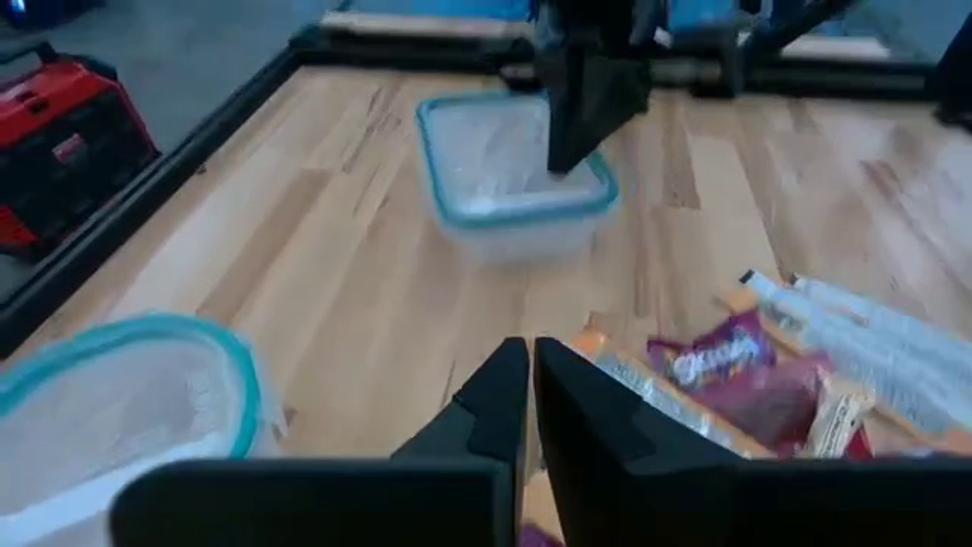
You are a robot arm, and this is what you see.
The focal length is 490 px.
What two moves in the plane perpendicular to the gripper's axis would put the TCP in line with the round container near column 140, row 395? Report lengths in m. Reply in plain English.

In the gripper frame, pointing the fingers straight at the round container near column 140, row 395 calls for a shift of 0.150 m left and 0.055 m down.

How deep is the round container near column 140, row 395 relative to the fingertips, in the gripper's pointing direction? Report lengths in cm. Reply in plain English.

Ignoring sideways offset, the round container near column 140, row 395 is ahead of the fingertips along the approach axis by 7.0 cm.

